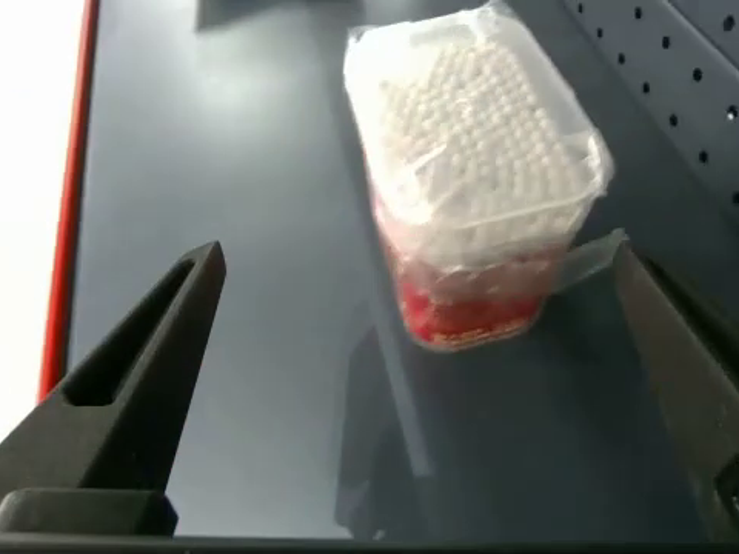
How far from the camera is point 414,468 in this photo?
0.567 feet

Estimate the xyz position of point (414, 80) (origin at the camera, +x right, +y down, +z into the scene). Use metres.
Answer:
(0.014, -0.060, 0.155)

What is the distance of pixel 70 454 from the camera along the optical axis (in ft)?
0.226

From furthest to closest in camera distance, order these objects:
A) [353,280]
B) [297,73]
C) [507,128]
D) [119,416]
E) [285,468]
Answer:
[297,73]
[353,280]
[285,468]
[507,128]
[119,416]

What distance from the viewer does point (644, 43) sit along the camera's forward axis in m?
0.242

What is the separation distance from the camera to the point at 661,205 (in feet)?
0.722

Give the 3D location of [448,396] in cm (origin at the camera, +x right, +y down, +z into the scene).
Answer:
(2.9, 4.3, 18.5)

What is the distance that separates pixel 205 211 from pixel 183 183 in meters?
0.022

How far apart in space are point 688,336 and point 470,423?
100mm

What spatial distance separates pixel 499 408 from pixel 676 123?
0.530 ft

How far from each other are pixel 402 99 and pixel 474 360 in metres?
0.098

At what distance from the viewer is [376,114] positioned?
154 mm

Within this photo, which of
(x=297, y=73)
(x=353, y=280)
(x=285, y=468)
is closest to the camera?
(x=285, y=468)

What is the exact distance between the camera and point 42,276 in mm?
240

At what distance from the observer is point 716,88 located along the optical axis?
0.206 m

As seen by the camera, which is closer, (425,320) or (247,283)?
(425,320)

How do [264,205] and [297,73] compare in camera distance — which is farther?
[297,73]

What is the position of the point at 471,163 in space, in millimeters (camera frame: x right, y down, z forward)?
(28, -30, 135)

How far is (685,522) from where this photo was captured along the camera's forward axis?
15.8 cm

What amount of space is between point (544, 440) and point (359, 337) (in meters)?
0.076

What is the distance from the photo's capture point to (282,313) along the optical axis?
20.7 cm

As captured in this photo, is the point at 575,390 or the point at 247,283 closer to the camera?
the point at 575,390

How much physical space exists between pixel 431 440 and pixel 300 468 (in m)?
0.046
